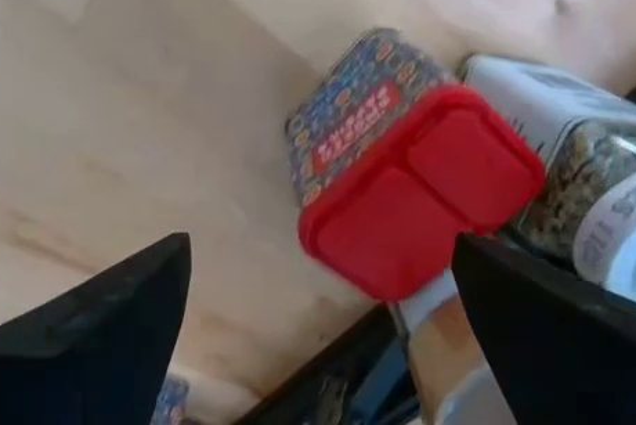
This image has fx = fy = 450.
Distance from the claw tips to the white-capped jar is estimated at seven centimetres.
